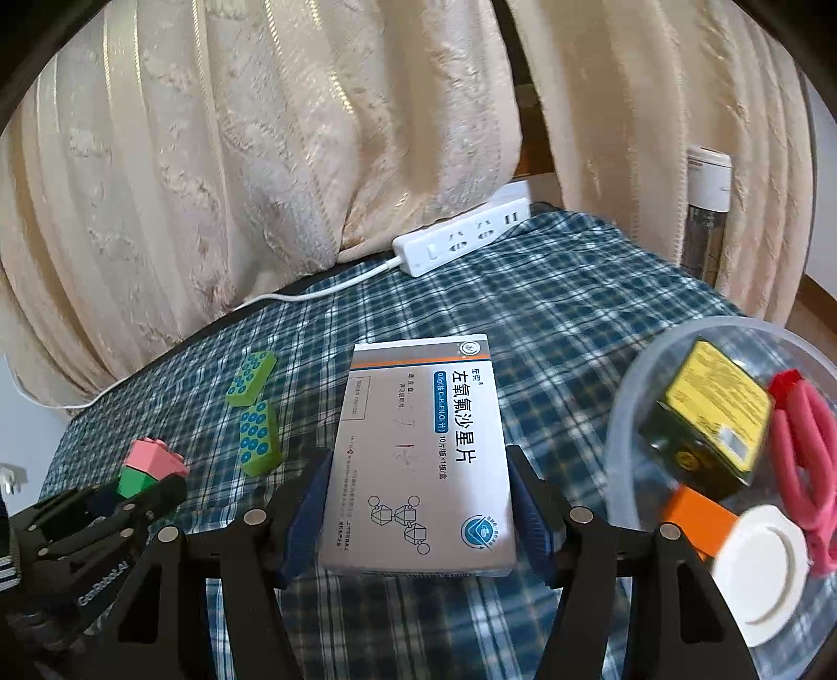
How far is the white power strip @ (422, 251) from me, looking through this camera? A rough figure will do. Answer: ~0.34 meters
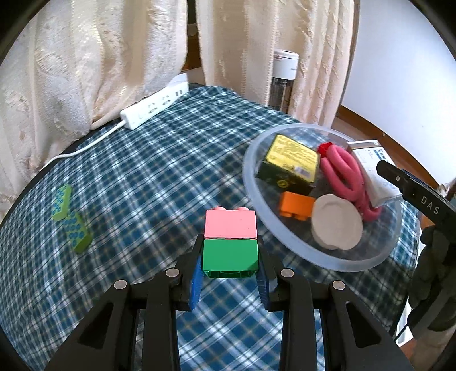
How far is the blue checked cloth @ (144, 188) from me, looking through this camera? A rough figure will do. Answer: ~0.21 meters
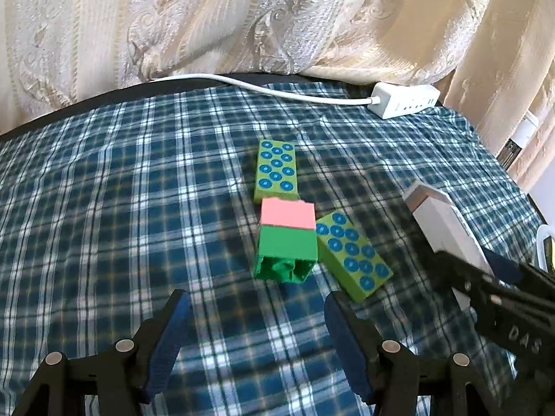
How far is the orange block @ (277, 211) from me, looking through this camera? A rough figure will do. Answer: ~0.15 meters
